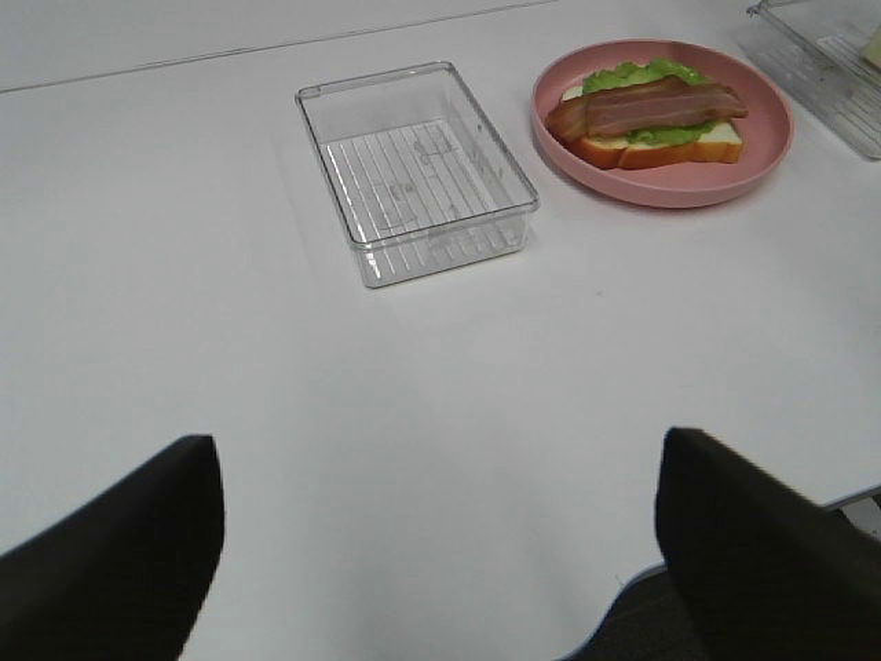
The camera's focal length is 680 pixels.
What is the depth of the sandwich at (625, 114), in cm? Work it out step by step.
Actual size ≈ 16.5 cm
Opposite edges: (545, 121), (745, 106)
Size in pixels = √((745 - 545)² + (121 - 106)²) = 201 px
Distance = focal length · actual size / size in pixels = 680 · 16.5 / 201 = 55.8 cm
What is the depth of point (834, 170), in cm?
55.8
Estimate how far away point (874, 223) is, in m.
0.517
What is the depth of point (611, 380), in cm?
42.4
